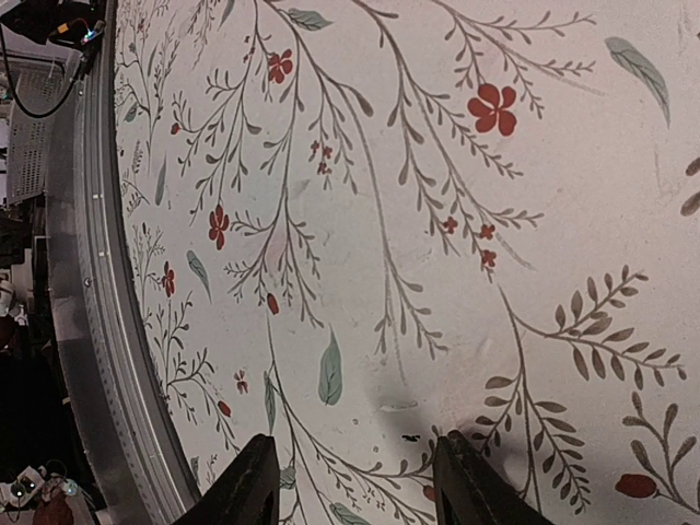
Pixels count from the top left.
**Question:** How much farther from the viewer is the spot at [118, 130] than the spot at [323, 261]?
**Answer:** The spot at [118, 130] is farther by 0.139 m.

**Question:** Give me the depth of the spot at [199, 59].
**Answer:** Somewhere near 0.172 m.

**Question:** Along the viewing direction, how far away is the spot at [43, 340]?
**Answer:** Looks like 0.765 m.

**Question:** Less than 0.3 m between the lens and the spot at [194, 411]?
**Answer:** yes

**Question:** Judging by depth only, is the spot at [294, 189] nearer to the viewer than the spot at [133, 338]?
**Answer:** yes

